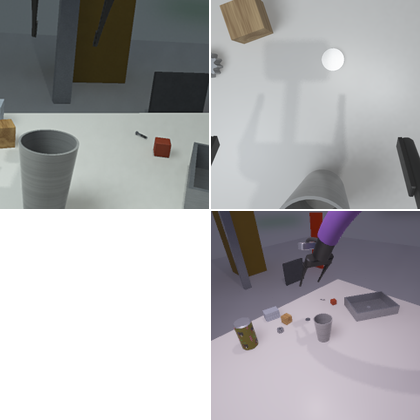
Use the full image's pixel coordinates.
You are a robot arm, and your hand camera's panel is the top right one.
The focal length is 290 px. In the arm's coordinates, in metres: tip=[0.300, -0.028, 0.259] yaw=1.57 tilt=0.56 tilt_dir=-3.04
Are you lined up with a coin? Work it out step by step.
Coin: pixel (332, 59)
Going straight down, the gripper lands at: (332, 100)
Error right in the image ≈ 0.001 m
Error up in the image ≈ 0.047 m
Image right, in the arm's axes = (cos(yaw), sin(yaw)) = (cos(1.57), sin(1.57)) = (0.001, 1.000)
Image up, in the arm's axes = (-sin(yaw), cos(yaw)) = (-1.000, 0.001)
Move = error right × image right + error up × image up = 0.001 × (0.001, 1.000) + 0.047 × (-1.000, 0.001) = (-0.047, 0.001) m
Goal = tip + move = (0.300, -0.028) + (-0.047, 0.001) = (0.253, -0.027) m
Distance to move = √((-0.047)² + 0.001²) = 0.047 m
Lined up (within 0.02 m)? 0.047 ≥ 0.02, so no
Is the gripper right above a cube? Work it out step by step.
Cube: pixel (246, 20)
Going straight down, the gripper lands at: (332, 100)
Error right in the image ≈ -0.086 m
Error up in the image ≈ 0.086 m
Image right, in the arm's axes = (cos(yaw), sin(yaw)) = (cos(1.57), sin(1.57)) = (0.001, 1.000)
Image up, in the arm's axes = (-sin(yaw), cos(yaw)) = (-1.000, 0.001)
Move = error right × image right + error up × image up = -0.086 × (0.001, 1.000) + 0.086 × (-1.000, 0.001) = (-0.086, -0.086) m
Goal = tip + move = (0.300, -0.028) + (-0.086, -0.086) = (0.214, -0.114) m
Distance to move = √((-0.086)² + (-0.086)²) = 0.122 m
Lined up (within 0.02 m)? 0.122 ≥ 0.02, so no
